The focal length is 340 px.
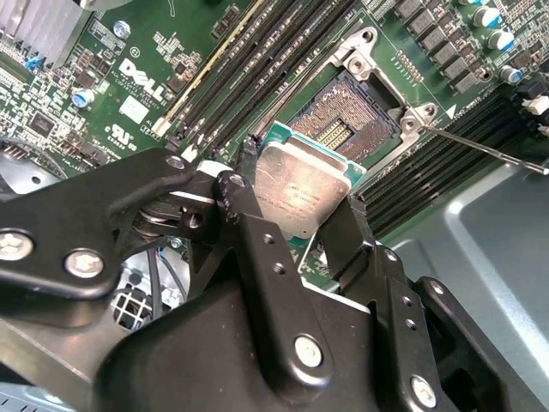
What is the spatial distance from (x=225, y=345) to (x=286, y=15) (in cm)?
15.5

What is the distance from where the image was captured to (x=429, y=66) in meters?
0.178

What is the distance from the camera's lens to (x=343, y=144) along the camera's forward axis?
201 mm

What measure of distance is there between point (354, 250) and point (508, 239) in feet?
0.373

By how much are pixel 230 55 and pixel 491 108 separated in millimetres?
146

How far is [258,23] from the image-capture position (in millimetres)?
166

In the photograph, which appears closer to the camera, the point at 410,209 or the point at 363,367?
the point at 363,367

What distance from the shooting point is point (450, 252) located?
0.205 metres

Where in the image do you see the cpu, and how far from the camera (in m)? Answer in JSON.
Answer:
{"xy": [300, 184], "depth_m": 0.143}

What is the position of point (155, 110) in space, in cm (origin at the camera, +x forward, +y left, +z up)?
(19.4, 6.7, 5.4)

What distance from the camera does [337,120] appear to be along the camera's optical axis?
19.4cm

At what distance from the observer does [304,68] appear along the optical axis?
178 mm

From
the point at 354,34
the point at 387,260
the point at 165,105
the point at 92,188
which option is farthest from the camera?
the point at 165,105

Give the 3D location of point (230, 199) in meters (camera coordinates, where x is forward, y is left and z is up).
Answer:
(0.103, 0.013, 0.001)

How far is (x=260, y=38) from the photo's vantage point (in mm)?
169

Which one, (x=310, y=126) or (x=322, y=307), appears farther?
(x=310, y=126)

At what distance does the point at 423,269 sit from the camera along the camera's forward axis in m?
0.213

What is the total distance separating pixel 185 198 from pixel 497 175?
7.93 inches

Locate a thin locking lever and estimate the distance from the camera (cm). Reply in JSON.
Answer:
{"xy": [480, 147], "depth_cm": 15.5}
